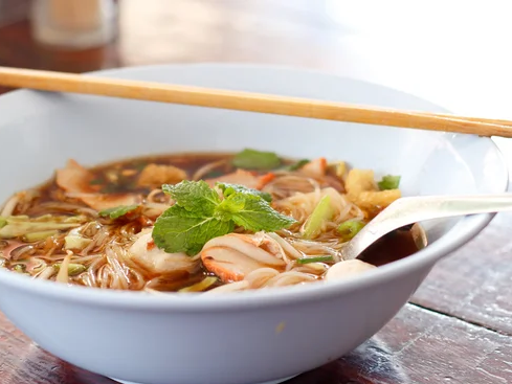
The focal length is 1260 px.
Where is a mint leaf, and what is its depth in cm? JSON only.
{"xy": [212, 216], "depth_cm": 42.1}
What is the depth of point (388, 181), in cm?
47.7
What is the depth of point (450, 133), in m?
0.44
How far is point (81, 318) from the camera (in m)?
0.35
